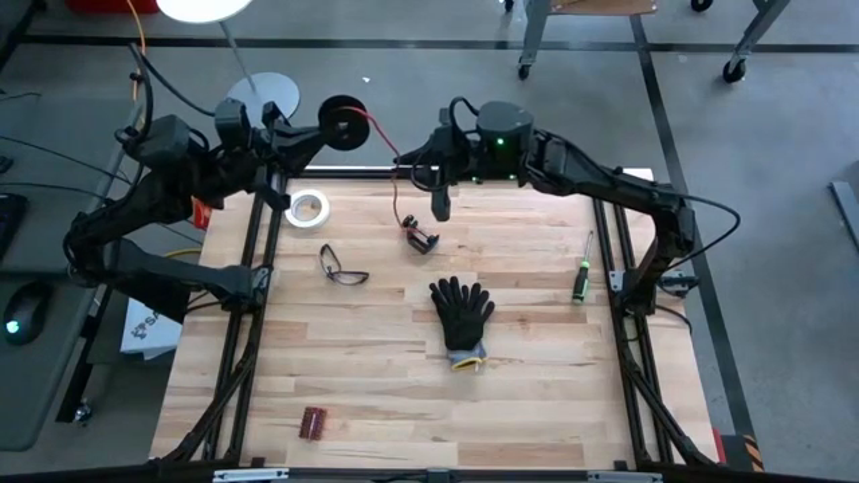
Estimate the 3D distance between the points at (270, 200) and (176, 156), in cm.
12.1
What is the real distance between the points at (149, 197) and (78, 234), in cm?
16.9
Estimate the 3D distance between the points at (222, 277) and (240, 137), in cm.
46.6
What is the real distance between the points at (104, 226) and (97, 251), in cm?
7.7
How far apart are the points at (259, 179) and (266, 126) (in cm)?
14.3
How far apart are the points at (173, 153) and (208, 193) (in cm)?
8.3
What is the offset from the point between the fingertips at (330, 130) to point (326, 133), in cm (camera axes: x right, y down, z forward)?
-0.4, 0.5, -0.4
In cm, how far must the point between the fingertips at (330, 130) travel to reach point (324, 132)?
1.1
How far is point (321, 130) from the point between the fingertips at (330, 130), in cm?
1.3
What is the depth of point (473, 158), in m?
0.652
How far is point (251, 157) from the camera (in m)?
0.547
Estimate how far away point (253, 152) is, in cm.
54.3
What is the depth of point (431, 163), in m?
0.719
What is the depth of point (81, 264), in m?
0.674
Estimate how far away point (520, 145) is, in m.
0.606
